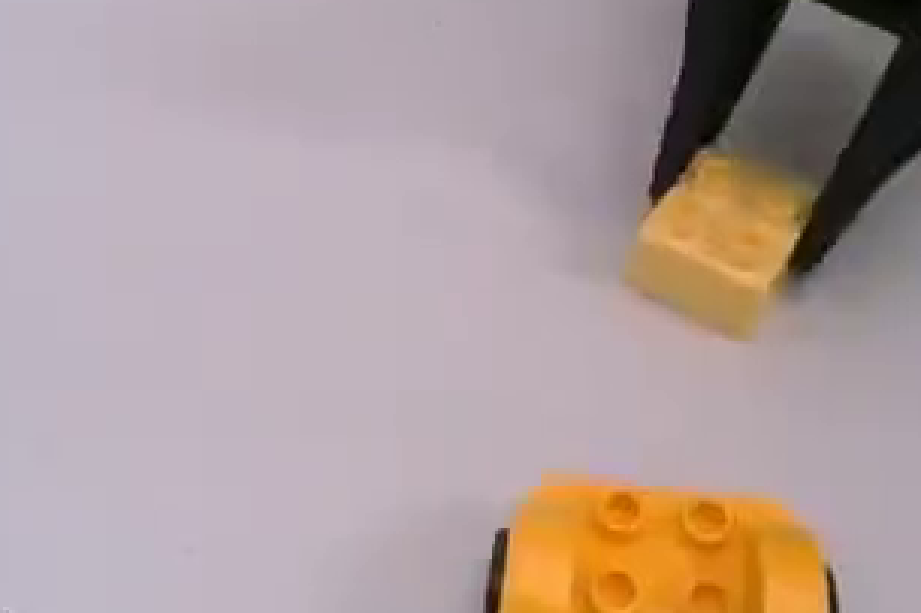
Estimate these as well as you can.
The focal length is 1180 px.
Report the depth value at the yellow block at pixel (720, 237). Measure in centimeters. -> 26.9 centimeters
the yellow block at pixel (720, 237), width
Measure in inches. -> 1.3 inches
